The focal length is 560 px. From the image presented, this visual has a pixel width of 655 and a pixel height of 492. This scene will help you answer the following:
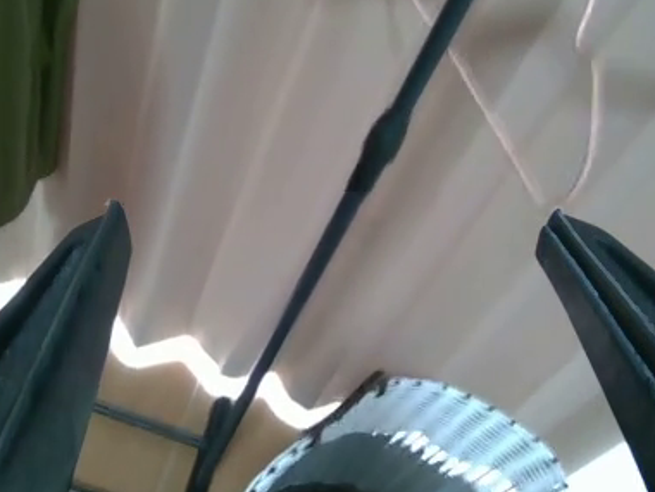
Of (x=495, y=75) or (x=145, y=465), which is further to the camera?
(x=145, y=465)

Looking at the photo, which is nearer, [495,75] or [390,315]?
[495,75]

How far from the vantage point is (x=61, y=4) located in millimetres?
679

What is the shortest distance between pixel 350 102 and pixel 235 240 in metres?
0.315

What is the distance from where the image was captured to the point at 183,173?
854 millimetres

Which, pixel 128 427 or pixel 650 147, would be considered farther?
pixel 128 427

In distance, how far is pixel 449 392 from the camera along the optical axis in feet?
2.699

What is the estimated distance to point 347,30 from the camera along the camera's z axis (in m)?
0.691

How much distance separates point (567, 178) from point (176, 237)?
0.613 m

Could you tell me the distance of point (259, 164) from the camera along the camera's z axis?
0.832 m

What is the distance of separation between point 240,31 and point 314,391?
755 mm

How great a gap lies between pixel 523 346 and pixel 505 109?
1.598 ft

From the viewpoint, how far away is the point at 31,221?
96.0 centimetres

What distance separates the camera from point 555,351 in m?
1.052

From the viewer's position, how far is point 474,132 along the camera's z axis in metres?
0.774

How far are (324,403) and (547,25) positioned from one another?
33.50 inches

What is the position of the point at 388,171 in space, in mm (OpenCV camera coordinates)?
(88, -107, 827)

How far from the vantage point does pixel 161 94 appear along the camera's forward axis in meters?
0.770

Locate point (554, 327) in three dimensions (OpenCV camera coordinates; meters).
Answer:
(0.398, 0.143, 1.009)

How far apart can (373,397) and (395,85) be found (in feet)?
1.462

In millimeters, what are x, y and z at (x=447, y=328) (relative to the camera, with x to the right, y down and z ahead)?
(217, 151, 1037)
